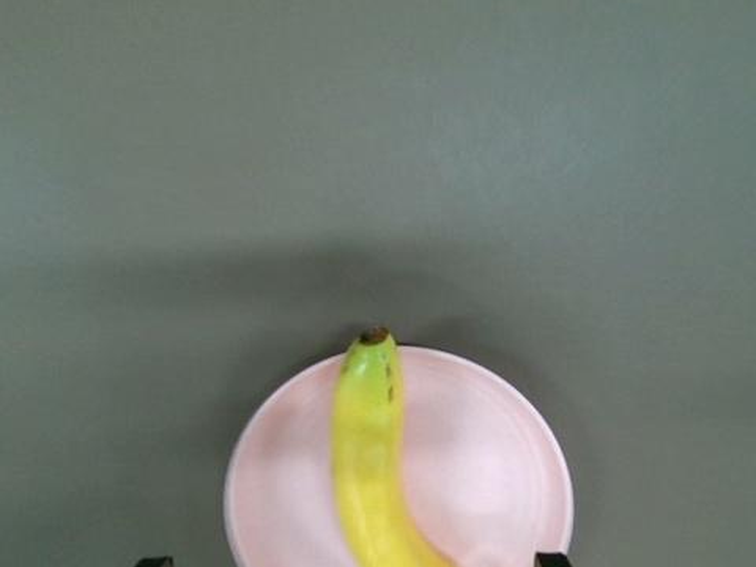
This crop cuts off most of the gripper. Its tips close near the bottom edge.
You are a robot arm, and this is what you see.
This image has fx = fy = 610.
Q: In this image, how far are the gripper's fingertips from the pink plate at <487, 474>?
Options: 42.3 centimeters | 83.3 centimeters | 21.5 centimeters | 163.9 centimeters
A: 21.5 centimeters
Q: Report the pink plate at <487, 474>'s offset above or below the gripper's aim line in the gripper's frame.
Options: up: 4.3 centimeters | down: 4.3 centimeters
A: down: 4.3 centimeters
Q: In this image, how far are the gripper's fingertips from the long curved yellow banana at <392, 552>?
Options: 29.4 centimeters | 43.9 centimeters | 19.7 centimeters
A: 19.7 centimeters
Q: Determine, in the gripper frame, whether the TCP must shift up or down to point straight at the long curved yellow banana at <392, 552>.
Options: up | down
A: down
